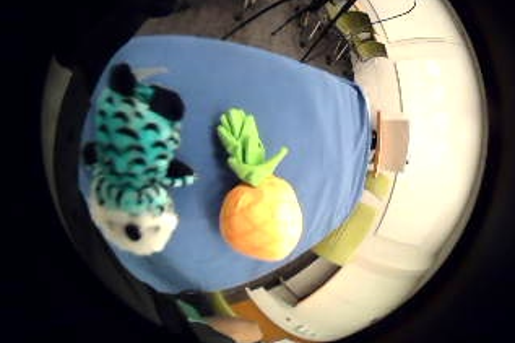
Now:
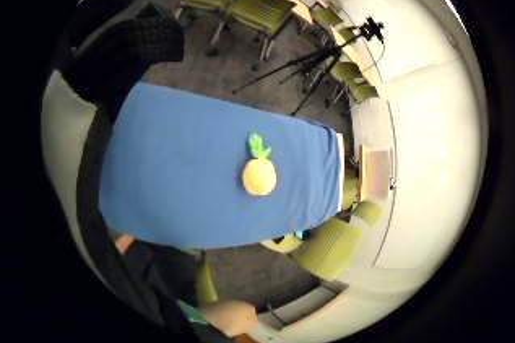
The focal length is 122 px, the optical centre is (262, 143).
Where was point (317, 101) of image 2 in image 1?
[318, 57]
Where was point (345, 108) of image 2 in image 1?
[347, 66]
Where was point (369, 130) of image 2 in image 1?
[373, 93]
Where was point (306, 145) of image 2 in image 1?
[339, 116]
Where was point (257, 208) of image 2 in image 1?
hidden
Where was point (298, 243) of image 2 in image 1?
hidden
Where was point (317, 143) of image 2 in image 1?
[351, 111]
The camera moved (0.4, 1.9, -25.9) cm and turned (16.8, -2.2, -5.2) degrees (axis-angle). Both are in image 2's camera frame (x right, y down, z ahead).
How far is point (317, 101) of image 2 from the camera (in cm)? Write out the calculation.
In image 1: (318, 57)
Lens distortion: too large to triangulate
Depth by eye ~ 188.3 cm
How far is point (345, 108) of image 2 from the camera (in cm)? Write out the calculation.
In image 1: (347, 66)
Lens distortion: too large to triangulate
Depth by eye ~ 239.9 cm
